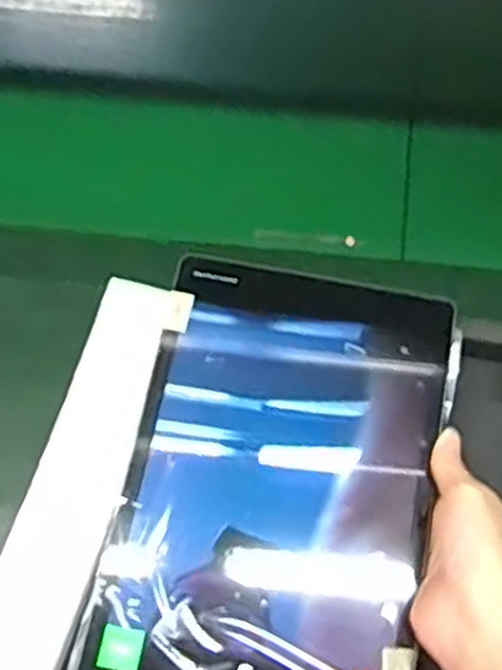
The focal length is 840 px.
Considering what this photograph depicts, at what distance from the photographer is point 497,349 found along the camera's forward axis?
1.629 ft

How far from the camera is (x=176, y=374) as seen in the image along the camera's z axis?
47.9 cm

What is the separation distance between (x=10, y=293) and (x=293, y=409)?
0.209 metres

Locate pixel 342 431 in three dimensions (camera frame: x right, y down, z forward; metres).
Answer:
(0.051, 0.054, 0.465)

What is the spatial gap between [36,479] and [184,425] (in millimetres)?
95

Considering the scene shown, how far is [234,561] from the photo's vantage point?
43.4 cm

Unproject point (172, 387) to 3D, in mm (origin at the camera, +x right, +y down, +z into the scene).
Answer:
(-44, 30, 476)

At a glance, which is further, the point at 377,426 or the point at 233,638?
the point at 377,426

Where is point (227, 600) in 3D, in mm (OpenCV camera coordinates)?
(-12, 137, 425)

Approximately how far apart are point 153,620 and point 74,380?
16.1cm

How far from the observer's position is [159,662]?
40.9cm

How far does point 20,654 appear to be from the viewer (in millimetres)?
438

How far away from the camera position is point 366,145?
25.03 inches

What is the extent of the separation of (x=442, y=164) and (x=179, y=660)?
0.412 metres

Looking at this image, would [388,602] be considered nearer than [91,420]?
Yes

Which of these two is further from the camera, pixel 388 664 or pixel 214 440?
pixel 214 440

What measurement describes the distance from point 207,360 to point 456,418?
14.9 cm

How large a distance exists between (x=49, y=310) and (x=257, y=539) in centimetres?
20.7

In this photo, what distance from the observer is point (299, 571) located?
432 mm

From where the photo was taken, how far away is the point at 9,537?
0.473m

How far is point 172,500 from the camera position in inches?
17.60
